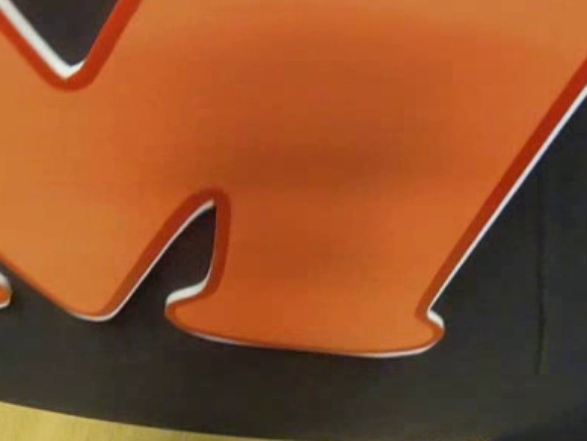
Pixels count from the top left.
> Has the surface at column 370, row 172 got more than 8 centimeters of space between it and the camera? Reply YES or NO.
YES.
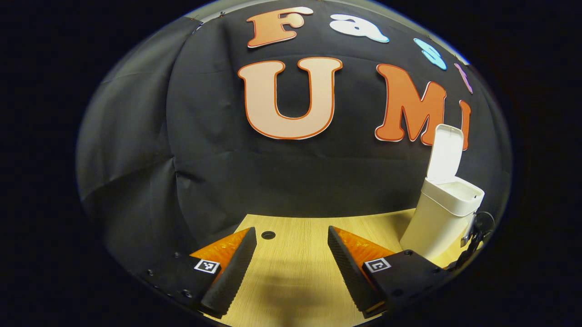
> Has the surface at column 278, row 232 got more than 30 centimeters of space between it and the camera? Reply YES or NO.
YES.
